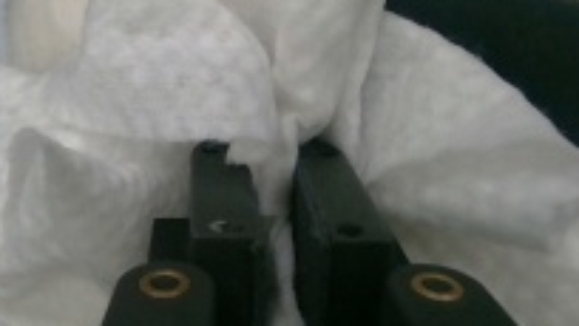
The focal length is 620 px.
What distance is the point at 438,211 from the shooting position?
0.320 ft

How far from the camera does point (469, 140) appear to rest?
0.097 meters

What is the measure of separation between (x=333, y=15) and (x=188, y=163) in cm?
3.1

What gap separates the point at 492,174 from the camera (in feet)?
0.313

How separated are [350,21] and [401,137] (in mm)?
20

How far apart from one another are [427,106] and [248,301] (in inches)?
1.70

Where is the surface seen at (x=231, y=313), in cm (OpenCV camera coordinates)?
(-0.7, 1.8, 7.6)

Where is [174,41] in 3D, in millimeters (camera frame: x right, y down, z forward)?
(-17, -18, 91)

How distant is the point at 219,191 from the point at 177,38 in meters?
0.025

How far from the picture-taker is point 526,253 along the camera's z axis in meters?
0.096

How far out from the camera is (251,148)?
0.309 feet

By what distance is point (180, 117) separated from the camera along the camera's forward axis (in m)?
0.091

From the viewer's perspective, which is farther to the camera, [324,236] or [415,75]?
[415,75]

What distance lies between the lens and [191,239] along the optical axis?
75 mm

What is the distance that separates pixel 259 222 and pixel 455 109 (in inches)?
1.50

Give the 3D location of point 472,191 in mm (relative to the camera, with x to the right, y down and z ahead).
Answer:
(27, 4, 96)

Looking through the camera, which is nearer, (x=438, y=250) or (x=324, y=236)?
(x=324, y=236)

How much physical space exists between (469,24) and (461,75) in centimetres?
1.4

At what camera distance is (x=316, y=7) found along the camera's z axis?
9.1 centimetres

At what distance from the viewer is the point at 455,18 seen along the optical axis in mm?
106
